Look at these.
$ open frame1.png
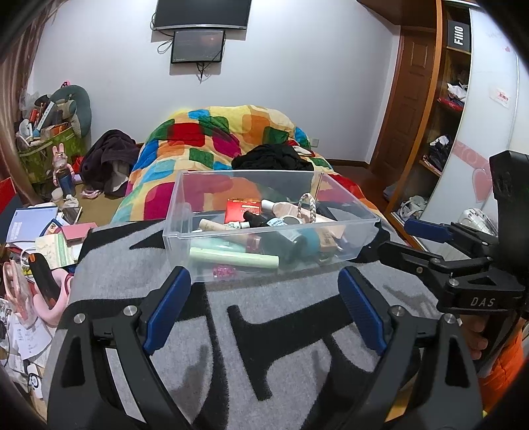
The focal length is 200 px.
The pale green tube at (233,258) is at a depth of 20 cm.
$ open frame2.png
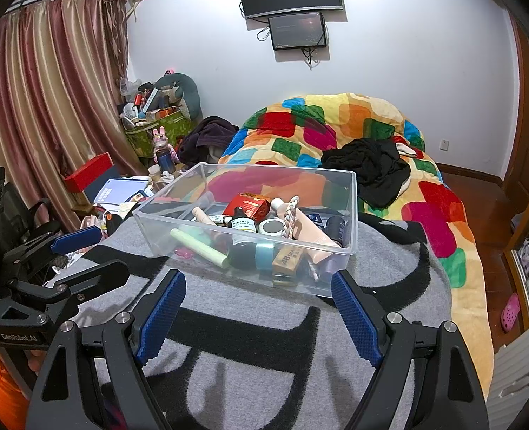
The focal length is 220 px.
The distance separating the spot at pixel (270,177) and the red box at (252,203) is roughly 5 cm.
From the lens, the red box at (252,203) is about 32 cm away.
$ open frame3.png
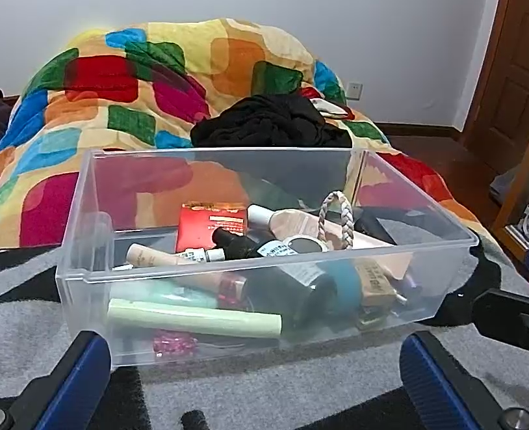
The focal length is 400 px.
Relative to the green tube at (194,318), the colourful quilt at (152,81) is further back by 60 cm.
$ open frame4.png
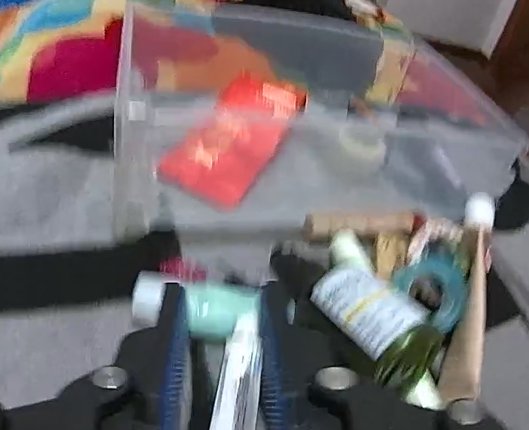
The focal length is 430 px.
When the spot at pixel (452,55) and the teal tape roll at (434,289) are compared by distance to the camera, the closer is the teal tape roll at (434,289).
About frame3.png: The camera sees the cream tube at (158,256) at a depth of 26 cm.
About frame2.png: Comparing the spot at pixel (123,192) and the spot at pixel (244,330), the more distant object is the spot at pixel (123,192).
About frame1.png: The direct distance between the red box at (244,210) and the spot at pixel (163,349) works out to 22 cm.
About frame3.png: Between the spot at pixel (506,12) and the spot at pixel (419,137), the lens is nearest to the spot at pixel (506,12).
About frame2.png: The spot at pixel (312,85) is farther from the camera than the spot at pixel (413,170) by 87 cm.
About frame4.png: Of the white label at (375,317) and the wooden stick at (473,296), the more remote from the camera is the wooden stick.
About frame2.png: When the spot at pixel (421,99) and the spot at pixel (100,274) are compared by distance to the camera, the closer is the spot at pixel (100,274).
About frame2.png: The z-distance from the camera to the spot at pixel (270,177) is 33 cm.
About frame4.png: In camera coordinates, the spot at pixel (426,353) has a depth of 15 cm.
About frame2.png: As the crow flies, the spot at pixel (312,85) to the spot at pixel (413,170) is 124 cm.
